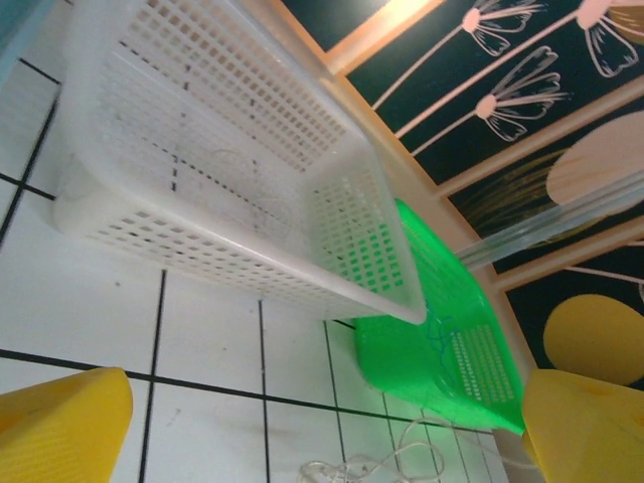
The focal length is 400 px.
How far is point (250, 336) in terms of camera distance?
0.335 m

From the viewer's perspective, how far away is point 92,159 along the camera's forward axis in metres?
0.157

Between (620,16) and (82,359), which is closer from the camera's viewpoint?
(82,359)

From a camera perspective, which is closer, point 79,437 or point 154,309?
point 79,437

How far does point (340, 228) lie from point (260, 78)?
7.36 inches

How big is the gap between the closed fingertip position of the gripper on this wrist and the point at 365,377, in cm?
37.9

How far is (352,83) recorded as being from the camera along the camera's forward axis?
0.548 metres

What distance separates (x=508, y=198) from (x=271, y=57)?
1.994 ft

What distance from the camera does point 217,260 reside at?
260 millimetres

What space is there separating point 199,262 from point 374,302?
135 millimetres

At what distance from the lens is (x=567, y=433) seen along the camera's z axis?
0.262 ft

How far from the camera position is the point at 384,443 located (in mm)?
427

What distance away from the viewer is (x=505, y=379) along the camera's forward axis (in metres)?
0.642

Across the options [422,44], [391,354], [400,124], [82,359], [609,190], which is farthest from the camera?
[609,190]

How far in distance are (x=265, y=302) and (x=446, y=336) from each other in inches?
18.26

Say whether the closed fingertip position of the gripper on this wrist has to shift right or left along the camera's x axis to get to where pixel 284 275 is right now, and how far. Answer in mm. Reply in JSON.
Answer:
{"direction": "left", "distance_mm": 26}

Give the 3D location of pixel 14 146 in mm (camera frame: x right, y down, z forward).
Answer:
(-188, -60, 242)

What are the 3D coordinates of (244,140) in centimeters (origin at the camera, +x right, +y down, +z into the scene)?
(-8.7, -11.8, 45.2)

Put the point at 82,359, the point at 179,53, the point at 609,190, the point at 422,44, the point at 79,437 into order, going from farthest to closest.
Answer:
1. the point at 609,190
2. the point at 422,44
3. the point at 179,53
4. the point at 82,359
5. the point at 79,437

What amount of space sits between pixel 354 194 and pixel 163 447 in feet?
1.109

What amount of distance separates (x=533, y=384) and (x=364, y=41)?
1.646ft

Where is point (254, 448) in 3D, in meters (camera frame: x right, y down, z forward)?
(-0.048, 0.149, 0.288)

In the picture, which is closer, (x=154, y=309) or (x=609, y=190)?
(x=154, y=309)

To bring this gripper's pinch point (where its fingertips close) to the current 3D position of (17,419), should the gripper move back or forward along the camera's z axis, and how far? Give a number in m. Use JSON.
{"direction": "back", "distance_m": 0.024}

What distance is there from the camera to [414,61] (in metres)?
0.534

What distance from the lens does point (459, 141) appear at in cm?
66.2

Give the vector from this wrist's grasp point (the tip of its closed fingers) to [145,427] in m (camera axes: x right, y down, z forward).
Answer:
(-0.104, 0.074, 0.139)
